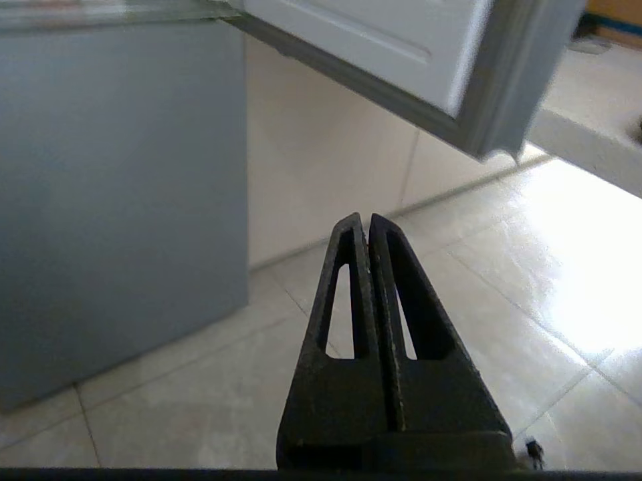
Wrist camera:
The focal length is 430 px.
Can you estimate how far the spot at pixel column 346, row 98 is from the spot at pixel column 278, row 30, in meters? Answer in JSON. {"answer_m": 0.643}
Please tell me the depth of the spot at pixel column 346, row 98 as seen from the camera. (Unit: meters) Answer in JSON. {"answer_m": 1.196}
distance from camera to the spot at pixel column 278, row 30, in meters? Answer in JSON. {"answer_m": 0.577}
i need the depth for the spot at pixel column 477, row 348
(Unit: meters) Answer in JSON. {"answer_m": 1.241}
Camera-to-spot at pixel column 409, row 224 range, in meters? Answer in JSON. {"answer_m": 1.573}
